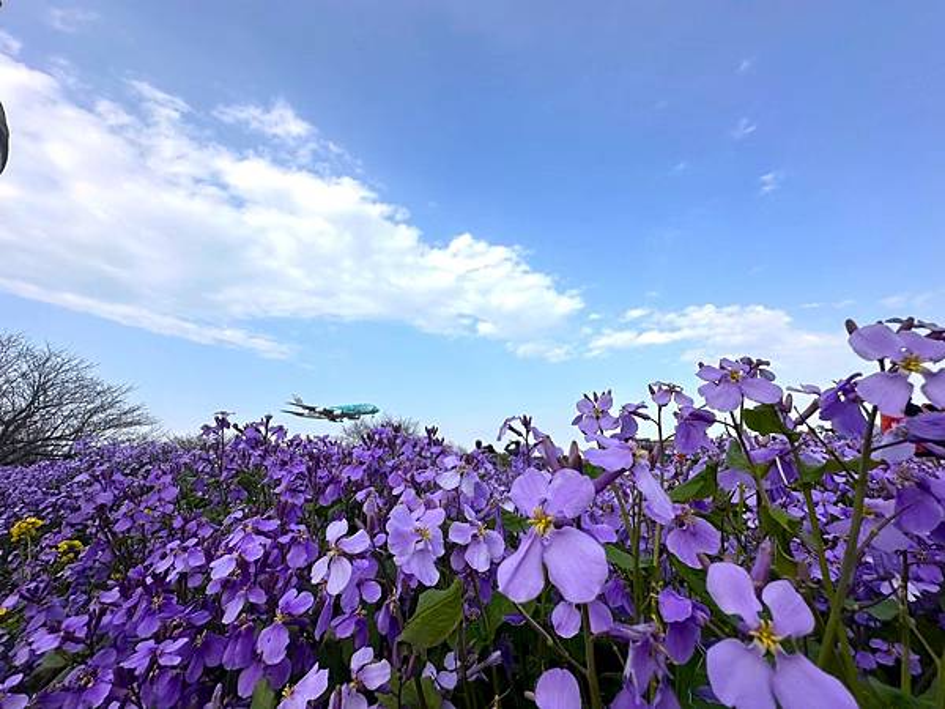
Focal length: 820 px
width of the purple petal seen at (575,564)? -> 1.6 cm wide.
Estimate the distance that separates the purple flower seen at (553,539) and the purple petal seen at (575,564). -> ~1.0 cm
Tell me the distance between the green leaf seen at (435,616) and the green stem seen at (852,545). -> My estimate is 12.6 cm.
